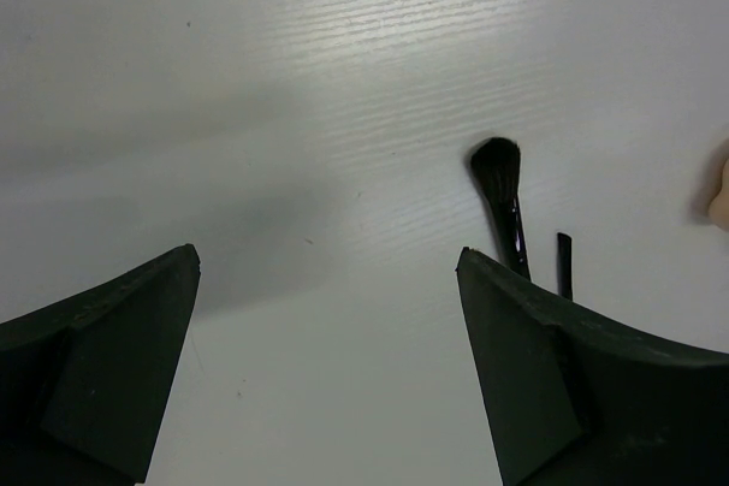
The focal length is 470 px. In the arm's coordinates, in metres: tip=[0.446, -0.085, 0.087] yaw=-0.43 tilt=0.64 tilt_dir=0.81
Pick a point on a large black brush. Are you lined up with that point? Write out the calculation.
Large black brush: pixel (495, 164)
Going straight down, the gripper lands at: (295, 196)
Gap right in the picture ≈ 0.097 m
Gap up in the picture ≈ 0.012 m
Picture right, in the arm's axes = (cos(yaw), sin(yaw)) = (cos(-0.43), sin(-0.43)) = (0.909, -0.417)
Picture up, in the arm's axes = (-sin(yaw), cos(yaw)) = (0.417, 0.909)
Move = gap right × picture right + gap up × picture up = 0.097 × (0.909, -0.417) + 0.012 × (0.417, 0.909) = (0.093, -0.030) m
New position = tip + move = (0.446, -0.085) + (0.093, -0.030) = (0.539, -0.115) m
Length of the move = √(0.093² + (-0.030)²) = 0.098 m
Lined up (within 0.02 m)? 0.098 ≥ 0.02, so no
